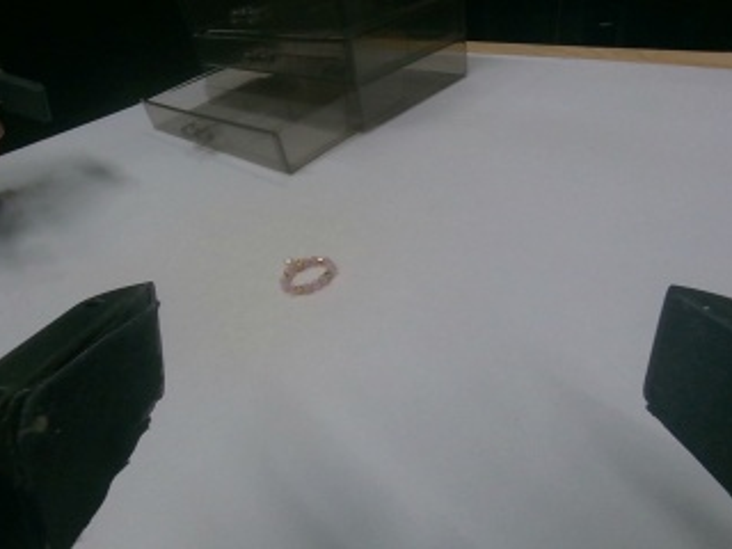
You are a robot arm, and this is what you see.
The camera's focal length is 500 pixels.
The vector from the surface at 131,360 to the surface at 385,387 has a length of 11.9 centimetres.
The vector from the surface at 648,88 to the surface at 216,390 has a length of 35.2 centimetres.
The vector from the surface at 467,426 to the surface at 680,120 has a length of 26.0 centimetres.
The z-distance from the camera to the surface at 216,390 is 19.7 centimetres.
The surface at 648,88 lies at roughly 35.5 centimetres from the camera.
